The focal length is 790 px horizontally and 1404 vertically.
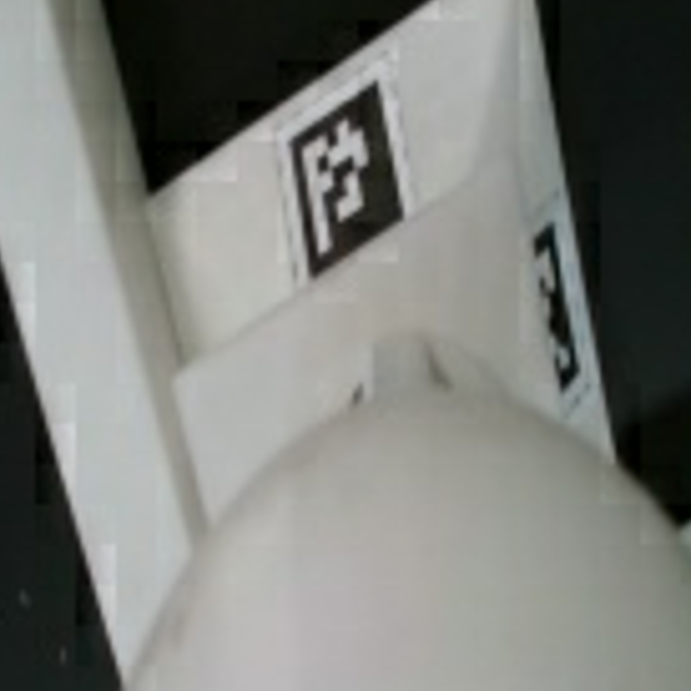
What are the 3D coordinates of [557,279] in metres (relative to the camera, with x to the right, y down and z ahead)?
(0.045, -0.008, 0.170)

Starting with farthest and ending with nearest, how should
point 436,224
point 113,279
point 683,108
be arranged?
point 683,108, point 113,279, point 436,224

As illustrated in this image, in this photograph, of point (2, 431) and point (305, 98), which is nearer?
point (305, 98)

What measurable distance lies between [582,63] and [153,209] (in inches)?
3.80

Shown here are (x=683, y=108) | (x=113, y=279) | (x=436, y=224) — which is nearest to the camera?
(x=436, y=224)

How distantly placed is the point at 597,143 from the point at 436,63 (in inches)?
1.63

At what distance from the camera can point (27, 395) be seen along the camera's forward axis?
192 millimetres

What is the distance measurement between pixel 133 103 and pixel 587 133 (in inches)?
4.01

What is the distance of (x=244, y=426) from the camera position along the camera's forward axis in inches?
4.88

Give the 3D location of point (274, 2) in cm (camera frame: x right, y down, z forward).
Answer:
(-1.5, -4.2, 17.8)

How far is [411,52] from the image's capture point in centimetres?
16.7

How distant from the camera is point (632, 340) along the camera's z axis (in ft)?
0.606

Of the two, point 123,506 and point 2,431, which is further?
point 2,431

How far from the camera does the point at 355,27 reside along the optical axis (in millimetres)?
178

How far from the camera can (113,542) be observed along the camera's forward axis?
0.164m

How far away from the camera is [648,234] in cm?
18.2

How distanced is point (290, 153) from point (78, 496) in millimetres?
59

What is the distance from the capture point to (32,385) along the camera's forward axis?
192mm

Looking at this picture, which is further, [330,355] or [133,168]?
[133,168]

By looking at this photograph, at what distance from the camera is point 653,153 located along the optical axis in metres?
0.179

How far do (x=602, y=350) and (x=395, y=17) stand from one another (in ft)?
0.212

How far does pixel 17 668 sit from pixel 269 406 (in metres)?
0.113

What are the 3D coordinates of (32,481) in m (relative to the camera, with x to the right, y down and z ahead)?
(-0.076, 0.019, 0.195)
